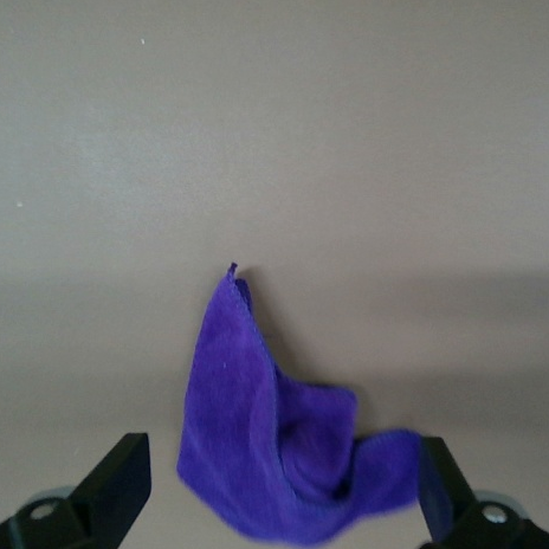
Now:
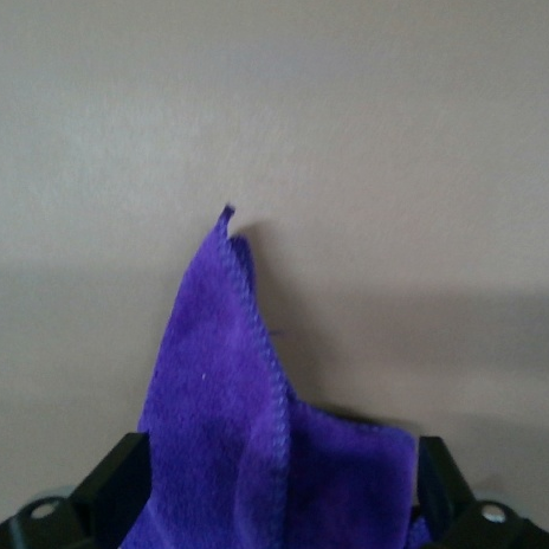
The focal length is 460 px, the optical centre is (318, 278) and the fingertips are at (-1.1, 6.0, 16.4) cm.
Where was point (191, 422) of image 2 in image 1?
[219, 394]
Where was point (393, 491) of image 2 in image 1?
[341, 424]
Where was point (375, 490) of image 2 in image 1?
[331, 424]
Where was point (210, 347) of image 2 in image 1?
[227, 347]
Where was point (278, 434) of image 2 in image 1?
[272, 395]
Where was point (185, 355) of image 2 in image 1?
[212, 353]
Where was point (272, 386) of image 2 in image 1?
[267, 368]
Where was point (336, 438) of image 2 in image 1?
[307, 396]
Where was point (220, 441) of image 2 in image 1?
[238, 404]
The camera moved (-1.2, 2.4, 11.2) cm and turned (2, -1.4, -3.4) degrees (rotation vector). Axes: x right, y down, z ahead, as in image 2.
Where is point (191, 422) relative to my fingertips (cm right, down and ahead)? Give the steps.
Match in image 1: (219, 394)
Lens distortion: small, but the point shifts too little to triangulate reliably
Depth by eye ≈ 17.3 cm
Right of the camera = (x - centre x) * depth / focal length = (191 - 318) * 17.3 / 460 = -4.8 cm
Down from the camera = (y - centre y) * depth / focal length = (422 - 278) * 17.3 / 460 = 5.4 cm
From the fingertips = (right, down, depth) - fingertips = (-4.8, 5.4, 17.3) - (-1.1, 6.0, 16.4) = (-3.7, -0.6, 0.9) cm
Would closing now pinch that exact spot? maybe
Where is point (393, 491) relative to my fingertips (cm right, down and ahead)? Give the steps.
Match in image 1: (341, 424)
Lens distortion: small
Without the rotation = (341, 424) rotated by (-2, 1.4, 3.4) degrees = (343, 444)
Parallax in x = 343 - 393 = -50 px
Pixels from centre = 343 - 318 = 25 px
Depth = (focal length * move right - pixels from centre * move ahead) / parallax = (460 * (-1.2) - 25 * 11.2) / (-50) = (-552 - 280) / (-50) = -832 / (-50) = 16.6 cm
Right of the camera = (x - centre x) * depth / focal length = (393 - 318) * 16.6 / 460 = 2.7 cm
Down from the camera = (y - centre y) * depth / focal length = (491 - 278) * 16.6 / 460 = 7.7 cm
From the fingertips = (right, down, depth) - fingertips = (2.7, 7.7, 16.6) - (-1.1, 6.0, 16.4) = (3.8, 1.7, 0.2) cm
Would closing now pinch that exact spot? no
